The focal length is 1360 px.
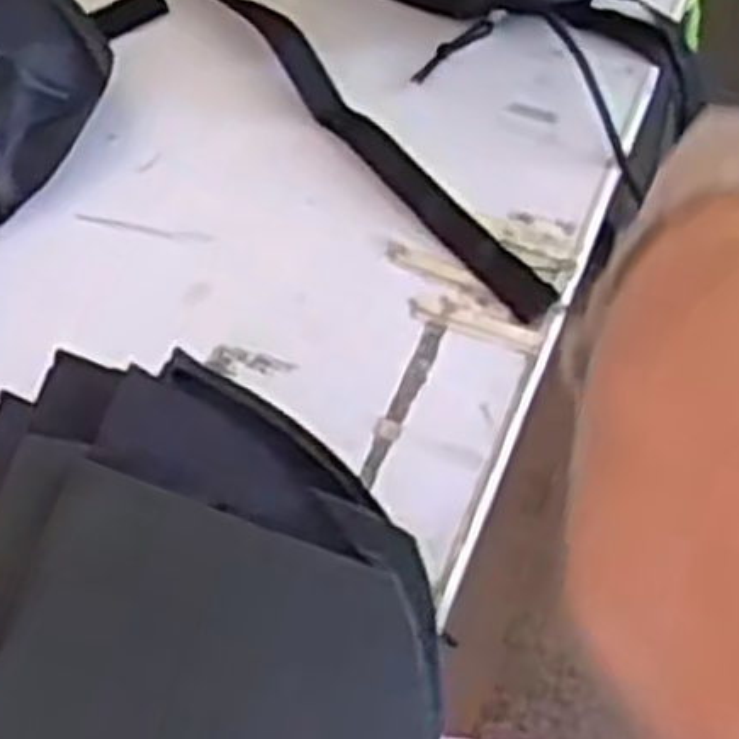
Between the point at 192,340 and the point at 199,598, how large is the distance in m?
0.184

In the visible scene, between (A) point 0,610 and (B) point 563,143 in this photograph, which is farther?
(B) point 563,143

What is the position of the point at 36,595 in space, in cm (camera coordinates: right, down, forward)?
(-12.3, 8.1, 51.5)

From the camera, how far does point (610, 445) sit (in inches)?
7.75

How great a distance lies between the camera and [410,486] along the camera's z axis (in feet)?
2.089

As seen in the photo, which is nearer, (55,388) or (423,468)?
(55,388)

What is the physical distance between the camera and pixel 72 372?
1.788ft

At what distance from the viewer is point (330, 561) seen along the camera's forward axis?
0.528 m

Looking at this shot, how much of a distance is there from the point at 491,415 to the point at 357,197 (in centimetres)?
14.3

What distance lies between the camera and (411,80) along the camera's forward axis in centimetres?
76.2

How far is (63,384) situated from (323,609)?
13.4 centimetres

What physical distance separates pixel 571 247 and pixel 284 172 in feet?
0.520

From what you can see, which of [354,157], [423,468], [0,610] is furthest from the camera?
[354,157]

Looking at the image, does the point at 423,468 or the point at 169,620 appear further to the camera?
the point at 423,468

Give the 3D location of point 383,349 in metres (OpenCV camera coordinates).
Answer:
(0.007, -0.011, 0.677)

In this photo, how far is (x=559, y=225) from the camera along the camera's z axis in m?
0.708

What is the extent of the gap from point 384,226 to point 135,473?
0.756 feet

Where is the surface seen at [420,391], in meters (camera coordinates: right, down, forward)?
(0.024, 0.010, 0.664)

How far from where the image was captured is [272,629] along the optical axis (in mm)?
521

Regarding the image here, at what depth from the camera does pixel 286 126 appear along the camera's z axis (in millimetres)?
738

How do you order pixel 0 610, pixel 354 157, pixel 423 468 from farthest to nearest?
pixel 354 157 → pixel 423 468 → pixel 0 610

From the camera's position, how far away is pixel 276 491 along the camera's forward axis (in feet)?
1.807

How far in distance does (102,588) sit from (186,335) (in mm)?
188
